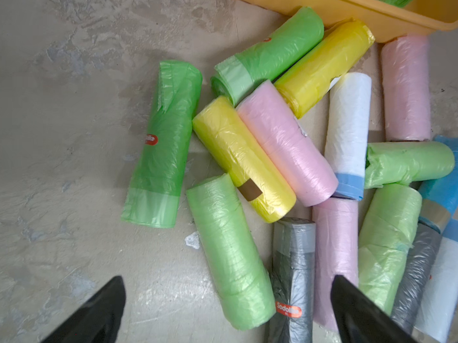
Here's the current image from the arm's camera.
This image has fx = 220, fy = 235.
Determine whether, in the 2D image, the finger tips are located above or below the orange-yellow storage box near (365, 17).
below
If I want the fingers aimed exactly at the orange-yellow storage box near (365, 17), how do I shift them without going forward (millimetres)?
right: 160; up: 115
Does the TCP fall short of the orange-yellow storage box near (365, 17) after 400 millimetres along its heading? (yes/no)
no
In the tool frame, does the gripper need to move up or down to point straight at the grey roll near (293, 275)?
down
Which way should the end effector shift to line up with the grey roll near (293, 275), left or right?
right
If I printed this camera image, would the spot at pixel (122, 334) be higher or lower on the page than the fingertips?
lower
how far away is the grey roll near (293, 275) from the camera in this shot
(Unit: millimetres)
219
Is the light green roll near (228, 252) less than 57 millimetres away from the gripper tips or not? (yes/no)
no
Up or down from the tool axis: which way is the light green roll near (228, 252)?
down
